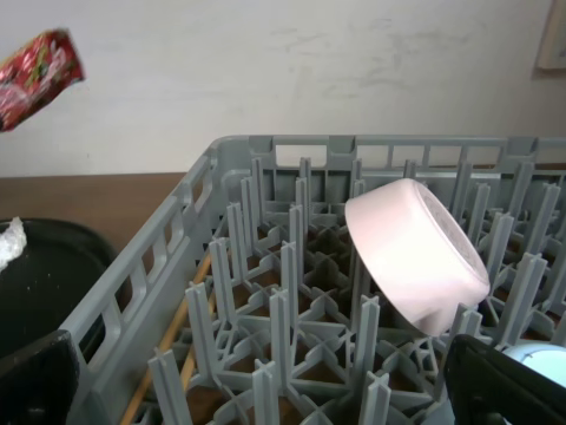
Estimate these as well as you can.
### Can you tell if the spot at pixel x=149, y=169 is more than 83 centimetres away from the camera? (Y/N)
N

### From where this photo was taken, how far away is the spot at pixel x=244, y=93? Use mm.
About 583 millimetres.

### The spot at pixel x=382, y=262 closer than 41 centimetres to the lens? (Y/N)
Y

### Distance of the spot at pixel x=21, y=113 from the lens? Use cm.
The camera is 27.7 centimetres from the spot at pixel x=21, y=113.

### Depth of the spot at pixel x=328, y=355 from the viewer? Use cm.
Its depth is about 28.4 centimetres.

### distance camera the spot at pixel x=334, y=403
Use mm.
252 millimetres, roughly.

